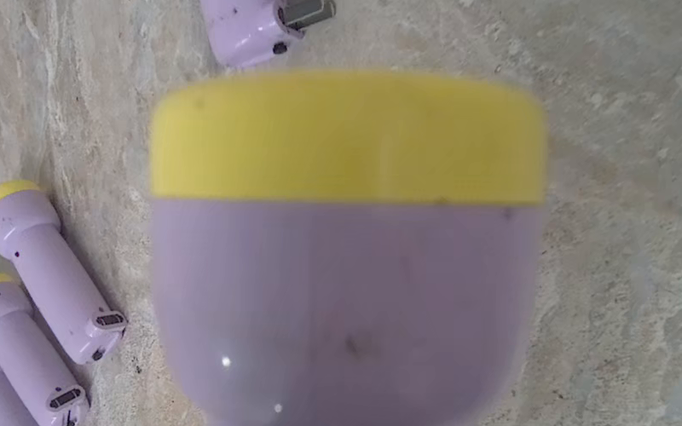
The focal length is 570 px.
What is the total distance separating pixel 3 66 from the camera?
1.422 ft

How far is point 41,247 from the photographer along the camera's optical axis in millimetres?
372

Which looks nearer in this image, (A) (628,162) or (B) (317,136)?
(B) (317,136)

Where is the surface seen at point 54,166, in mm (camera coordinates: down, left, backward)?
(-28, 204, -407)

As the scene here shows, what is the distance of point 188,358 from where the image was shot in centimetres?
6.5

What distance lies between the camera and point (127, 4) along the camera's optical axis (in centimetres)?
34.4

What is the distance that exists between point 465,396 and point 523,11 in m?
0.184

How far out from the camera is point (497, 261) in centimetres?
6.4

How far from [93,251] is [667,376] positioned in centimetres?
34.4

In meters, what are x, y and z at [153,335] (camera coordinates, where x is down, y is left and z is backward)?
(0.075, 0.121, -0.358)

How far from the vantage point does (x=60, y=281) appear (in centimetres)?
36.3

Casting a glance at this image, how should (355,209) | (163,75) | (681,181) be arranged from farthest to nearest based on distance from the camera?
(163,75) > (681,181) > (355,209)

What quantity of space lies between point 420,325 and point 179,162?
0.105ft

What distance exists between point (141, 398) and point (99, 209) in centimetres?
12.2

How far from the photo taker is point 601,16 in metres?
0.204

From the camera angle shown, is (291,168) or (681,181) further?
(681,181)

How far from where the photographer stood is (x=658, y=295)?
197 millimetres

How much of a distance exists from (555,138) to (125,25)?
25.3 cm

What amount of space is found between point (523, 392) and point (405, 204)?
191 millimetres

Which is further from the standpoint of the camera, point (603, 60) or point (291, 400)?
point (603, 60)

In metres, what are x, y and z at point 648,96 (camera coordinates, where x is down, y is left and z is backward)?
(-0.033, -0.099, -0.197)

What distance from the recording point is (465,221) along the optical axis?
0.061m

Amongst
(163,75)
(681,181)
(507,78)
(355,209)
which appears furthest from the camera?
(163,75)
